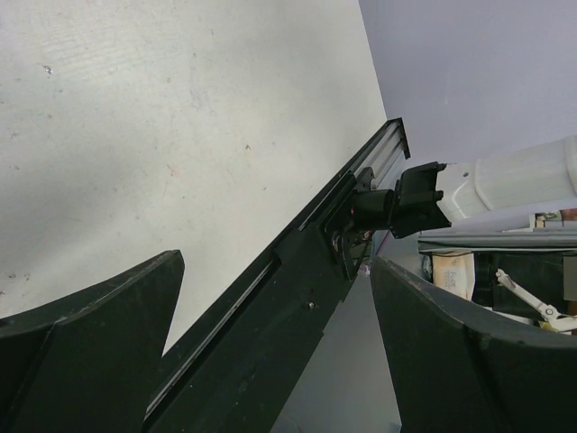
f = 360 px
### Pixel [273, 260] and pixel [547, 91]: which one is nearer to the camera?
Pixel [273, 260].

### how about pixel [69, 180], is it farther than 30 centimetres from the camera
No.

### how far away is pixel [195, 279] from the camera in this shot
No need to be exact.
32 centimetres.

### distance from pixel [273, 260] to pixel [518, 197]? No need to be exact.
29 centimetres.

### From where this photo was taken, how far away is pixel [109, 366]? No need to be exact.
9 centimetres.

